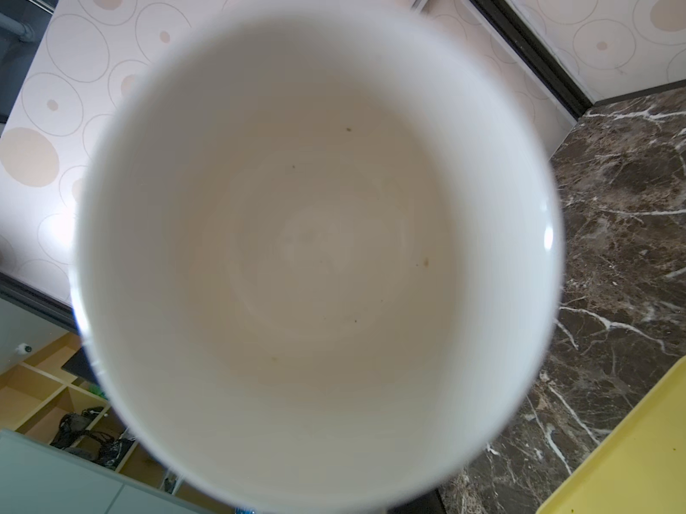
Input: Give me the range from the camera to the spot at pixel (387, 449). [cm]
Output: It's roughly 5.6cm from the lens.
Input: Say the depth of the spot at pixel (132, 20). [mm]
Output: Estimated at 544mm.
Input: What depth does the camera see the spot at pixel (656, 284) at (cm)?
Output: It's 33.6cm away.
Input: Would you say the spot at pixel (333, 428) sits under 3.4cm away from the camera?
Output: No.
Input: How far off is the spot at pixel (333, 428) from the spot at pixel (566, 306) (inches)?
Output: Roughly 19.2in in a straight line.
